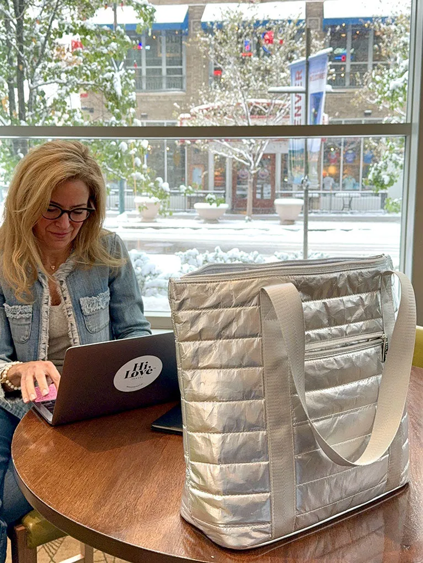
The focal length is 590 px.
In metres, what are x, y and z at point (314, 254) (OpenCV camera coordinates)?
(0.52, -0.14, 2.99)

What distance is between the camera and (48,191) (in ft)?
5.19

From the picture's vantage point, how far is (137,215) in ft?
10.00

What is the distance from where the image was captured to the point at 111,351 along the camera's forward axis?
3.60ft

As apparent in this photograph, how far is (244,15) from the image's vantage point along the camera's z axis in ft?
9.28

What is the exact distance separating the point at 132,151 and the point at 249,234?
0.72 meters

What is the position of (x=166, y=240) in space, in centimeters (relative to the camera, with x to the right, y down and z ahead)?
(-23, -21, 303)

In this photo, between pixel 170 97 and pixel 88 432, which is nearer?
pixel 88 432

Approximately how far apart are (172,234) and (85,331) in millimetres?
1397

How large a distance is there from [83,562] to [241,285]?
124 centimetres

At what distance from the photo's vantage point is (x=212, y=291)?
73 cm

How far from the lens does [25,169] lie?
166cm

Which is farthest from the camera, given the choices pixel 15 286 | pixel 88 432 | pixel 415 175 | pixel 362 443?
pixel 415 175

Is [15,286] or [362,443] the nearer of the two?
[362,443]

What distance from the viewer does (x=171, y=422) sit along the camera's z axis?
3.75ft

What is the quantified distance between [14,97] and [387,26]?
1.84 metres

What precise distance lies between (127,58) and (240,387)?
254cm

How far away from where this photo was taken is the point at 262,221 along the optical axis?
9.78ft

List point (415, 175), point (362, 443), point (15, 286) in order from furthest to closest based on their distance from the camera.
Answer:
1. point (415, 175)
2. point (15, 286)
3. point (362, 443)

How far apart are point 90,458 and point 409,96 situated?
95.0 inches

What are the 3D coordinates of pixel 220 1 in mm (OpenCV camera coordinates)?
(42, -1339, 2828)

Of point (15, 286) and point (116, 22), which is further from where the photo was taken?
point (116, 22)

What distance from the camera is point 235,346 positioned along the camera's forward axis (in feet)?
2.40
